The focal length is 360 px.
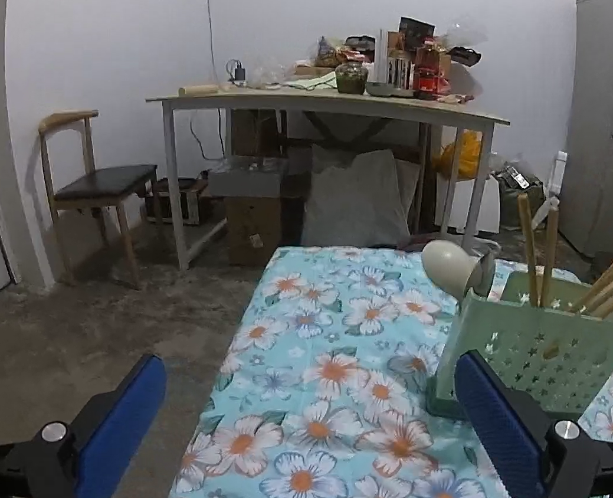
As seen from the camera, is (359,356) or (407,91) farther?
(407,91)

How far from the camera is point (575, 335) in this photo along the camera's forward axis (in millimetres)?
239

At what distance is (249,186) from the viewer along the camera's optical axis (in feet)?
4.576

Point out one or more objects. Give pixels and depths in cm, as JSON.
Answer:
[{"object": "green perforated utensil holder", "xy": [548, 348], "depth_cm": 25.3}, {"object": "floral tablecloth", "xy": [339, 472], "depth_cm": 25.4}, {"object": "white spoon", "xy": [451, 265], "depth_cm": 30.9}, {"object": "cluttered desk", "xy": [327, 106], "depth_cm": 105.2}, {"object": "chair", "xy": [97, 183], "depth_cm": 125.1}]

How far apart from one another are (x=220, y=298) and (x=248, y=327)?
91.4 cm

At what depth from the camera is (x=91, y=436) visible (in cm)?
6.4

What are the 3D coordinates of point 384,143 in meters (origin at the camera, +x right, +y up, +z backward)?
(0.439, 0.597, -1.950)

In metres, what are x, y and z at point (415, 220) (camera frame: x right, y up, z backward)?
(0.553, 0.148, -1.792)

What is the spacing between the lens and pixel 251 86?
1559 mm

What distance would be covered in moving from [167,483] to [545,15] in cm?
290.1

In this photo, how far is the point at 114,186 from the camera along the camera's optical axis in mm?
1202

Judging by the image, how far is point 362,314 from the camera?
442 mm

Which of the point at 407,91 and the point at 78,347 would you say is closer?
the point at 78,347

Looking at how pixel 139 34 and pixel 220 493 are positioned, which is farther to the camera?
pixel 139 34

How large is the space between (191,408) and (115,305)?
59.7 centimetres

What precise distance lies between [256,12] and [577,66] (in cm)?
216.2

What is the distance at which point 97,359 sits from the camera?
3.193ft

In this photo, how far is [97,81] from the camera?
1.362 meters
